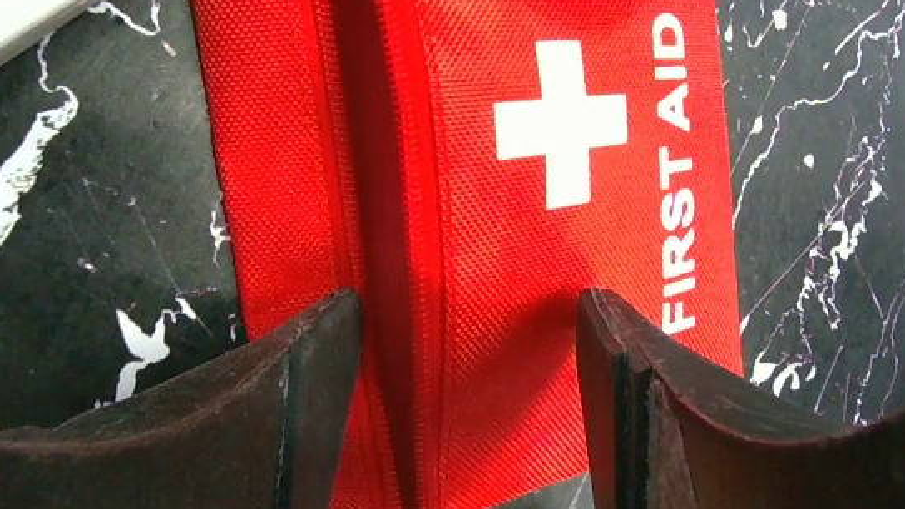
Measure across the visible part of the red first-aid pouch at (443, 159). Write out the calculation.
Physical span ≈ 12.7 cm
Edge pixels: (225, 197), (722, 112)
Span in the image = √((722 - 225)² + (197 - 112)²) = 504 px
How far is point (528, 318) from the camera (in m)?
0.145
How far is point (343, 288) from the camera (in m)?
0.139
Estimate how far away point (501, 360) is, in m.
0.144
